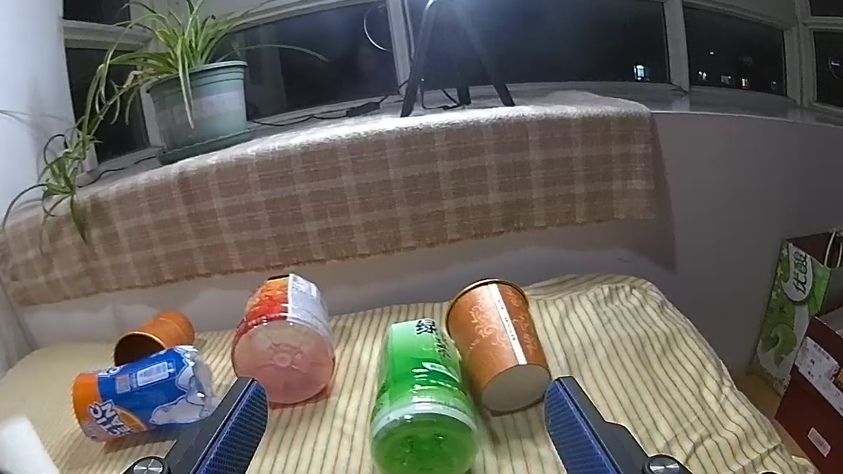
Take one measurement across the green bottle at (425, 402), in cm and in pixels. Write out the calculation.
Real span ≈ 5.7 cm
Opposite edges: (373, 407), (470, 399)
Span in pixels = √((470 − 373)² + (407 − 399)²) = 97 px
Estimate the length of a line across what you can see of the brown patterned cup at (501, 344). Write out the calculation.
Real span ≈ 5.6 cm
Opposite edges: (461, 358), (537, 333)
Span in pixels = √((537 − 461)² + (358 − 333)²) = 80 px
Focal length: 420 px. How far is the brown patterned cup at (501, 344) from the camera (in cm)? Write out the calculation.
Depth = focal length × real span / span in pixels = 420 × 5.6 / 80 = 29.4 cm
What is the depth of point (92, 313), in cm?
46.3
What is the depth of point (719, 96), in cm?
105.0
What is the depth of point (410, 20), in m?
0.976
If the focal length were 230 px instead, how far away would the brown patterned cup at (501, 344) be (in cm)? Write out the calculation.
Depth = focal length × real span / span in pixels = 230 × 5.6 / 80 = 16.1 cm
